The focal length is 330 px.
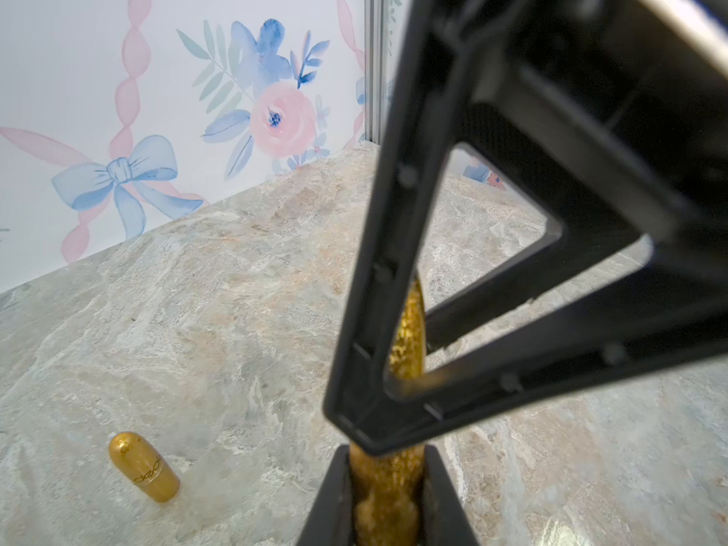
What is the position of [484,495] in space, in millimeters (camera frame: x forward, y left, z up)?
(245, -92, -157)

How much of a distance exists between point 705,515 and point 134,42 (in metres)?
0.710

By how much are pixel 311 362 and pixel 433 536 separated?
0.283 meters

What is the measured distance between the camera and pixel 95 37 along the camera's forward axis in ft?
1.301

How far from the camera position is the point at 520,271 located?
0.087 m

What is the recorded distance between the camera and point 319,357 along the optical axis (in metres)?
0.338

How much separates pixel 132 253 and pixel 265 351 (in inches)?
10.05

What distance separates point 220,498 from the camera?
0.827 ft

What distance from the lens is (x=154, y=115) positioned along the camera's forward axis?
0.468 metres

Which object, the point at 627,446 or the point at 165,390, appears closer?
the point at 627,446

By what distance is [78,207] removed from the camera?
1.471 ft

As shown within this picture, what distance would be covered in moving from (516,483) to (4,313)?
534 mm

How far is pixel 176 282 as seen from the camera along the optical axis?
421 mm

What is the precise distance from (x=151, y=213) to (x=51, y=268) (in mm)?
129

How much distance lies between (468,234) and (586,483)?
0.315 m

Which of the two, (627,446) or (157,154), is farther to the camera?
(157,154)

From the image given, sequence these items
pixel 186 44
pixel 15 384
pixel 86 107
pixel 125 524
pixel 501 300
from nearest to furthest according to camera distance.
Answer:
1. pixel 501 300
2. pixel 125 524
3. pixel 15 384
4. pixel 86 107
5. pixel 186 44

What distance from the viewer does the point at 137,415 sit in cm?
30.0

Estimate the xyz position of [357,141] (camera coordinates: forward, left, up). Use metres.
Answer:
(0.765, 0.012, 0.284)

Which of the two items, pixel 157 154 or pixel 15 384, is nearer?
pixel 15 384

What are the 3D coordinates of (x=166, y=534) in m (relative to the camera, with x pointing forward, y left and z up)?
(0.238, 0.133, -0.166)

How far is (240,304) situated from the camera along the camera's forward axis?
393mm

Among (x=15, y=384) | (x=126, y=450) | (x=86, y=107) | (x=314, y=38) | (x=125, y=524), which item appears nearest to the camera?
(x=126, y=450)
